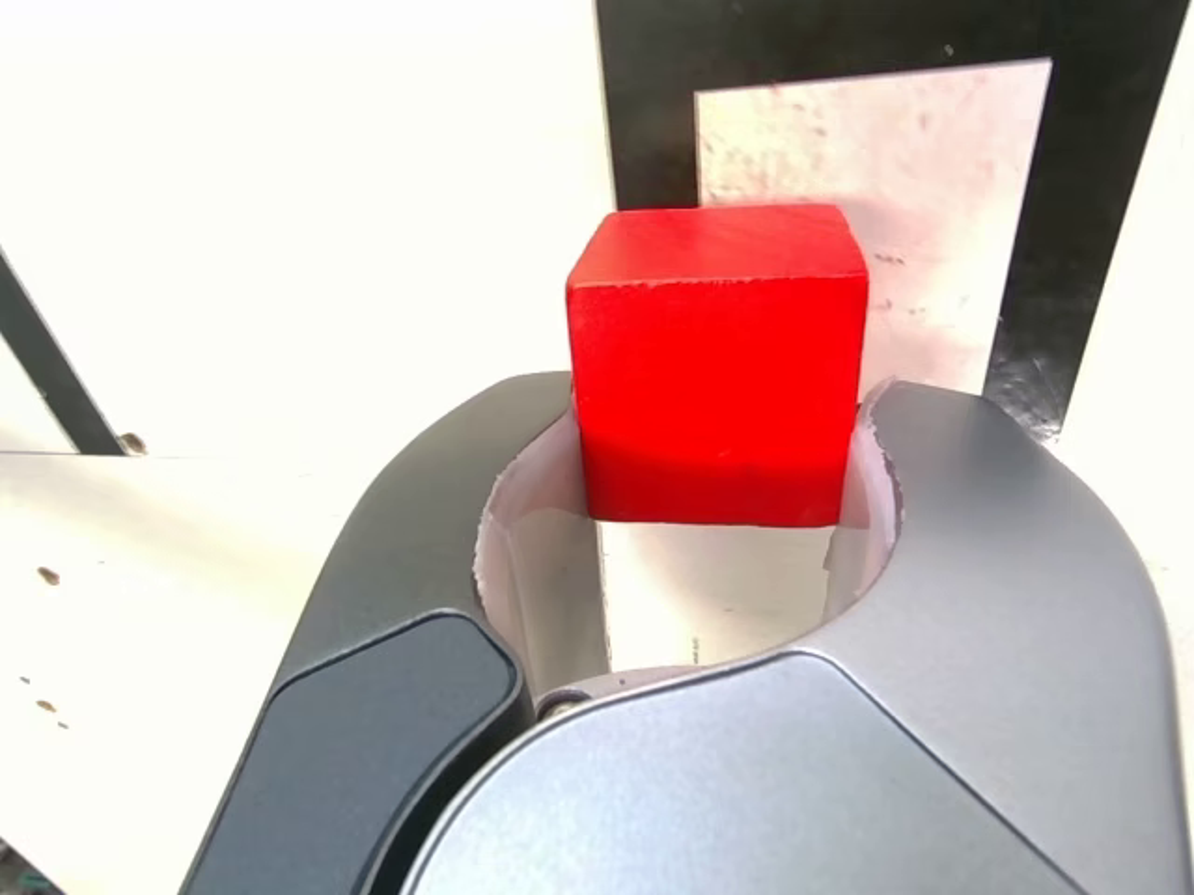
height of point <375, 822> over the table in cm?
Its height is 12.9 centimetres.
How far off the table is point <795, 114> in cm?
Its height is 0.0 centimetres.
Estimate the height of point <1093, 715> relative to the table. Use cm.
Its height is 11.4 centimetres.
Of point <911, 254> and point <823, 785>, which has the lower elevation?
Point <911, 254> is lower.
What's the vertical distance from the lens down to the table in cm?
The camera is at 15.3 centimetres.
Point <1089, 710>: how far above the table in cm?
Its height is 11.3 centimetres.
